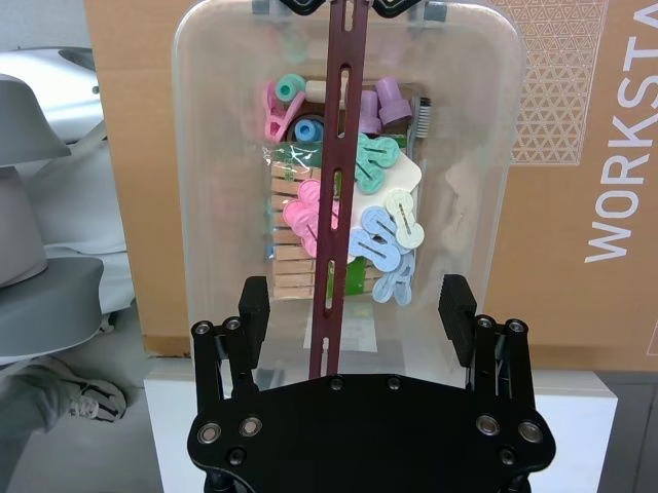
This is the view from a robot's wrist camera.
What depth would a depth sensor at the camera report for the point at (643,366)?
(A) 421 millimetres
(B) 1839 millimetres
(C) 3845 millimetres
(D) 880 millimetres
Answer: (A)
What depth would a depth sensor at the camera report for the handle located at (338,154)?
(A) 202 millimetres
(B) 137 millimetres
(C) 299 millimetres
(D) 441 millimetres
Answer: (A)
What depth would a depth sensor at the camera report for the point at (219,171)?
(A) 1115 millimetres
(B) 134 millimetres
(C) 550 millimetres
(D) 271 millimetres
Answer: (D)
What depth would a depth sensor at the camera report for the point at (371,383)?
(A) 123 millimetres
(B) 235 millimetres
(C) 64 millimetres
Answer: (A)
